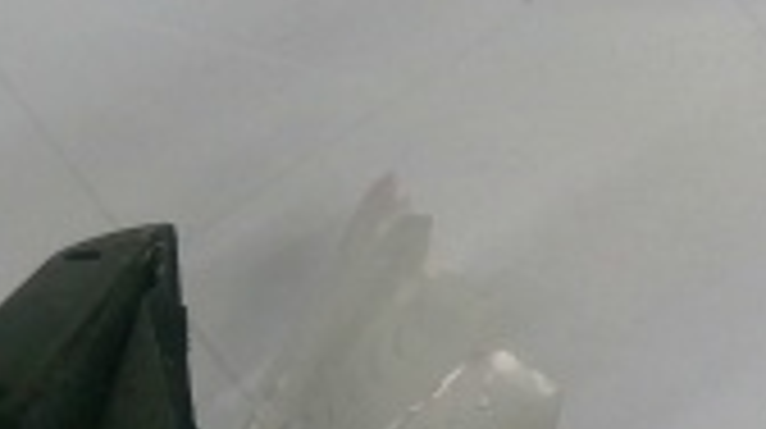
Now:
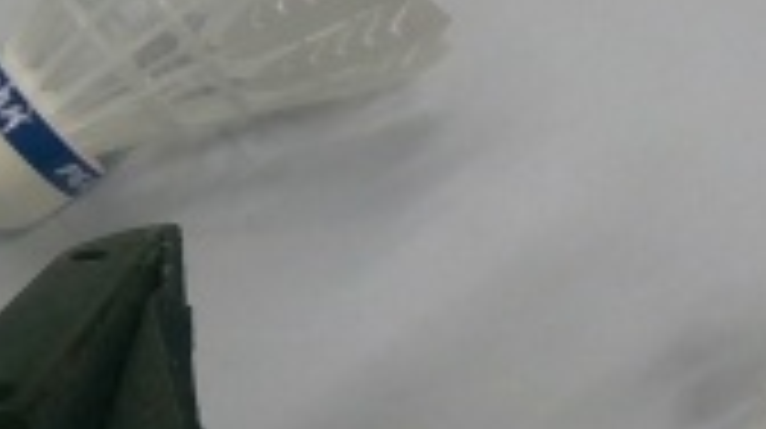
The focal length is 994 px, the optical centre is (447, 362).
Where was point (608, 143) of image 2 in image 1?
out of view
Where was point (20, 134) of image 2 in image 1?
out of view
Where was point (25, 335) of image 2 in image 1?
on the gripper
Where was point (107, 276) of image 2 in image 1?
on the gripper
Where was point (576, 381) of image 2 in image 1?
out of view
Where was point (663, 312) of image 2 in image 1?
out of view
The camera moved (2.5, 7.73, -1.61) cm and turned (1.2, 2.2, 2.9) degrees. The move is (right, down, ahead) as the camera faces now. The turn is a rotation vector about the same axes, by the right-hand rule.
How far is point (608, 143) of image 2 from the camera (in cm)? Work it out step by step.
Match in image 1: out of view, so can't triangulate
Estimated depth ≈ 18.5 cm
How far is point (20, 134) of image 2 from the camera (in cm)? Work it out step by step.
Match in image 1: out of view, so can't triangulate
Estimated depth ≈ 14.3 cm
